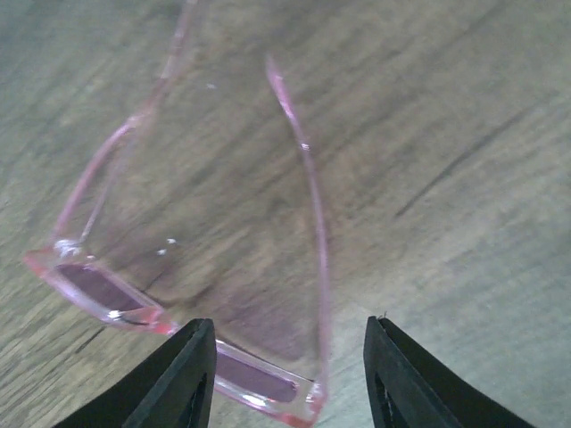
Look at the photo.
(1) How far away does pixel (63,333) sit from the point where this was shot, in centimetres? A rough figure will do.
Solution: 20 centimetres
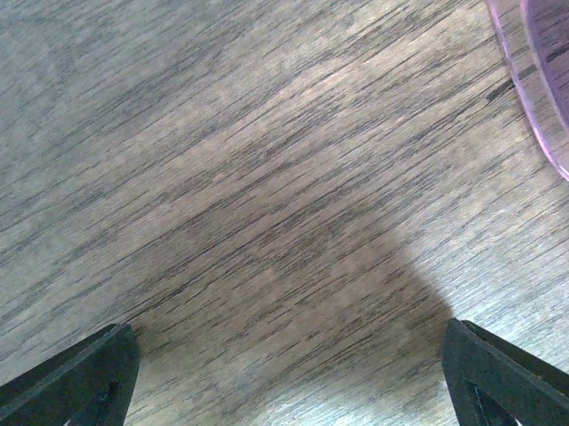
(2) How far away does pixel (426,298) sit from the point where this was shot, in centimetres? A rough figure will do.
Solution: 10 centimetres
